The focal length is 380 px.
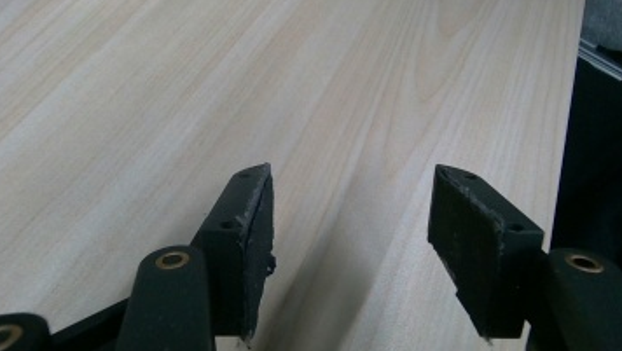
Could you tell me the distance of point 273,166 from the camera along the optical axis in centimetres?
13.8

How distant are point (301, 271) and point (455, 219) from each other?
5.8cm

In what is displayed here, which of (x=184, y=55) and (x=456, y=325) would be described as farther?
(x=184, y=55)

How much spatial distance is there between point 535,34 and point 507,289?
177mm

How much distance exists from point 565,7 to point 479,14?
6.1 centimetres

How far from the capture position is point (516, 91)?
176 mm

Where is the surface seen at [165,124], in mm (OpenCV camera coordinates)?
(-52, -18, 136)

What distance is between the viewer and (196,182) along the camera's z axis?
0.131 meters

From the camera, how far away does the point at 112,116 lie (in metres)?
0.134

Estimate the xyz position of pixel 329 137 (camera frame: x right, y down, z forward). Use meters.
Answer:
(0.007, -0.015, 0.147)

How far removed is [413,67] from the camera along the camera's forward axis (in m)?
0.169

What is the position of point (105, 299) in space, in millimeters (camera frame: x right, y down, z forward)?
(-60, 36, 112)

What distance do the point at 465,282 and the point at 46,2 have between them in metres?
0.174

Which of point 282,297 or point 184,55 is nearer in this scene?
point 282,297

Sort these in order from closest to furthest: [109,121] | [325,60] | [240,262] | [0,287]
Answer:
[240,262]
[0,287]
[109,121]
[325,60]

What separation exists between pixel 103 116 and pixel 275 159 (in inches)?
2.41

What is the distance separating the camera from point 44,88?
0.436 feet

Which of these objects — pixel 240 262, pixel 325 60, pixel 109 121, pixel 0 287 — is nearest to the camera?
pixel 240 262

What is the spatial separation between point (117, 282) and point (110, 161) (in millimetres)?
40

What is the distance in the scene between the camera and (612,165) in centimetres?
25.0

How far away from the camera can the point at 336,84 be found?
0.516 ft

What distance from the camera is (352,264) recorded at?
5.12 inches

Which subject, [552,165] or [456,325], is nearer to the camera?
[456,325]
